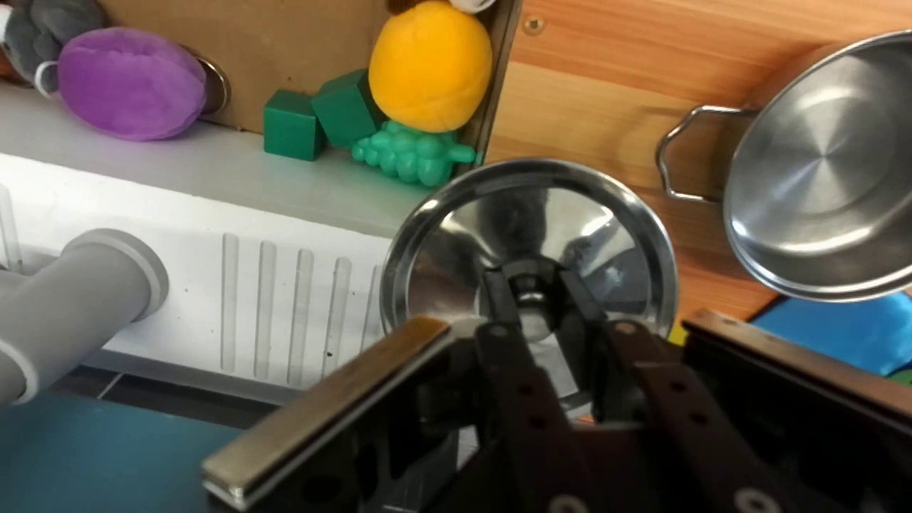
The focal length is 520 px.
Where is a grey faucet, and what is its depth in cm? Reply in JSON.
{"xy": [78, 284], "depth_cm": 23.3}
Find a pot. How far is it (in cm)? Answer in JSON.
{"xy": [827, 157], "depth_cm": 20.4}
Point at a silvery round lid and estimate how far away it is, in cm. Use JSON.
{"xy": [456, 249], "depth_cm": 17.8}
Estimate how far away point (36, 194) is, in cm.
25.1
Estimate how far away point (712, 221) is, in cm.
23.2
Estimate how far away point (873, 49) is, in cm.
18.4
